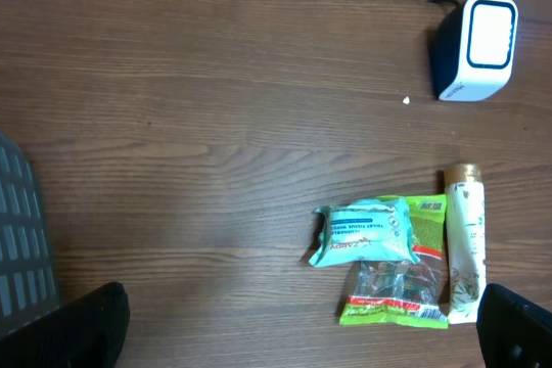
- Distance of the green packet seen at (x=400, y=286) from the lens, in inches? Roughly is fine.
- 16 in
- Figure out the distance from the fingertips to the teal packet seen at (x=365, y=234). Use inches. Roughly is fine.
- 12 in
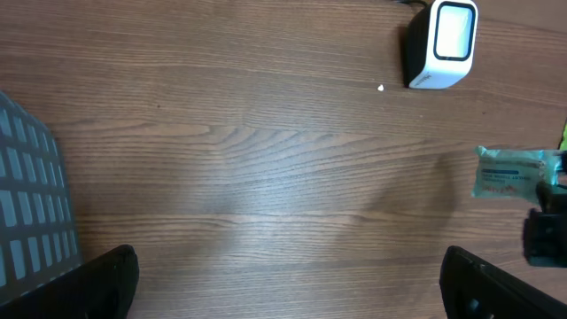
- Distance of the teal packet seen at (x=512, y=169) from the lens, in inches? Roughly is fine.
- 15 in
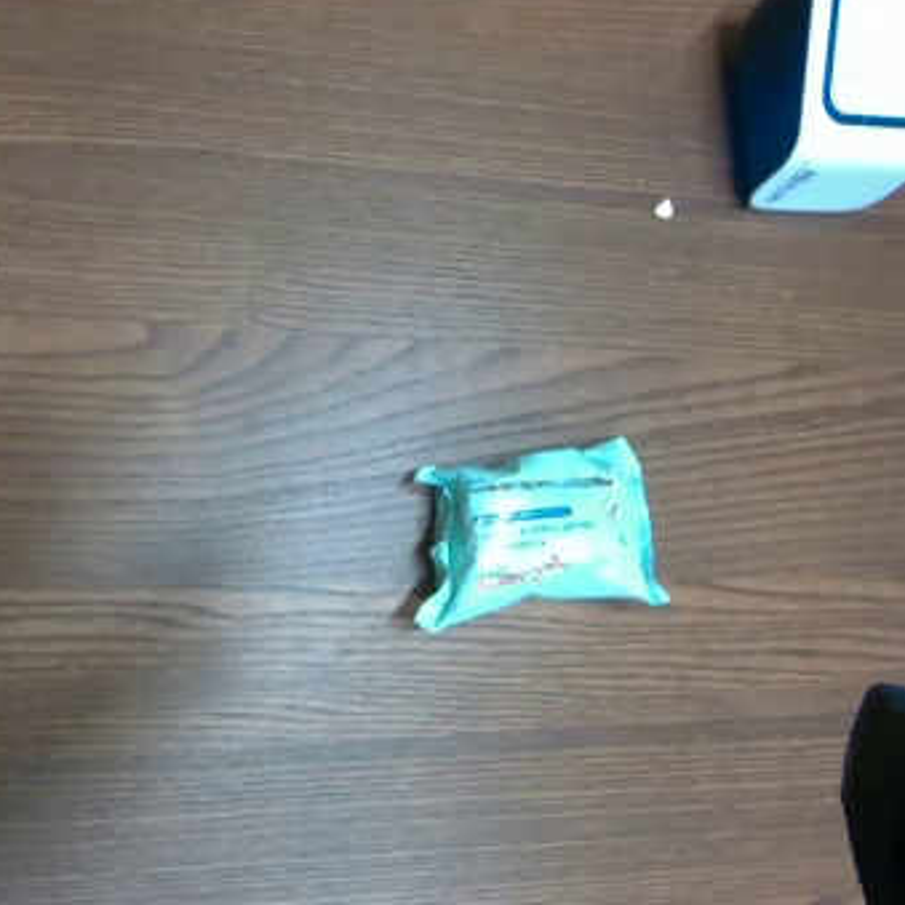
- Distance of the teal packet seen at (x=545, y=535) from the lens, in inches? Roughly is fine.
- 15 in
